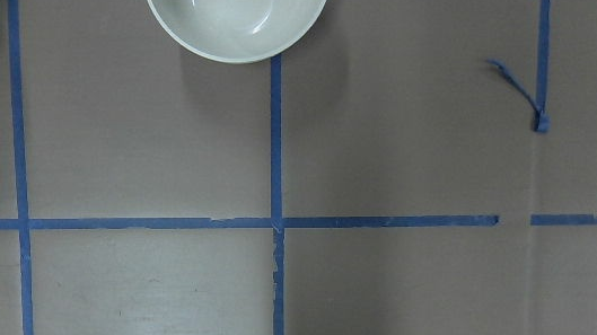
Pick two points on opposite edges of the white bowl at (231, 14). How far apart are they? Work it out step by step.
Actual size: about 12.9 cm
Opposite edges: (154, 14), (318, 14)
Size in pixels = 318 - 154 = 164 px
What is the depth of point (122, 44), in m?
0.480
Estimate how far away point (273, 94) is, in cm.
48.3
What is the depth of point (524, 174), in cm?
48.7
